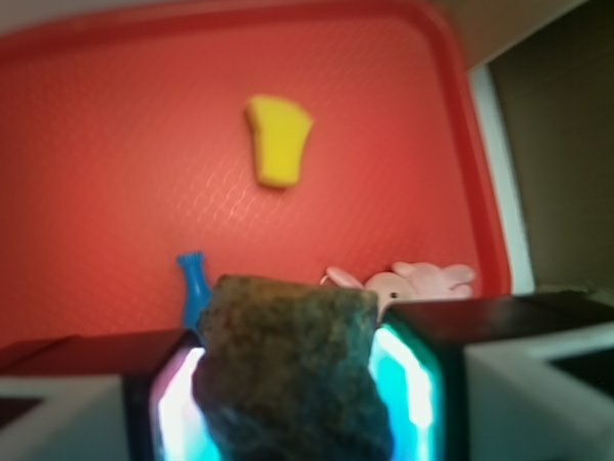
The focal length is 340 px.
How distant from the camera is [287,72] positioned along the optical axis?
0.819 ft

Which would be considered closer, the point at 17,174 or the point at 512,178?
the point at 17,174

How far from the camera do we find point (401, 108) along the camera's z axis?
0.269 meters

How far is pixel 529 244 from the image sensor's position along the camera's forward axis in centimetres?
28.8

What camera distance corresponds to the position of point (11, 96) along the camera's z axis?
205 mm

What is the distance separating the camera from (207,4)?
23.0 cm

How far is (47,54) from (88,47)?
0.095 ft

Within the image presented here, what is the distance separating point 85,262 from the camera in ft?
0.704

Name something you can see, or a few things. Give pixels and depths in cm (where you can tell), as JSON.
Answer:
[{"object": "pink bunny", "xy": [419, 282], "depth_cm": 23.8}, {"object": "tray", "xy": [88, 138], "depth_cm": 21.7}, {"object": "blue bottle", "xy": [194, 286], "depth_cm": 21.6}, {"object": "sponge", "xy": [279, 140], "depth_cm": 23.4}, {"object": "rock", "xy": [288, 377]}]

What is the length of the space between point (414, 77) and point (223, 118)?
15.7 centimetres

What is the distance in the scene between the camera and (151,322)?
0.224m

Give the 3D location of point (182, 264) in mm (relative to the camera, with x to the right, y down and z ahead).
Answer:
(-82, 23, 219)

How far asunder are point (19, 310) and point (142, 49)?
0.198 m

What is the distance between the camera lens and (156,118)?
0.228 metres

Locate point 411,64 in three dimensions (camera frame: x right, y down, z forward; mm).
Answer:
(85, -135, 271)

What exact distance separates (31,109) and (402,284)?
28.3 centimetres
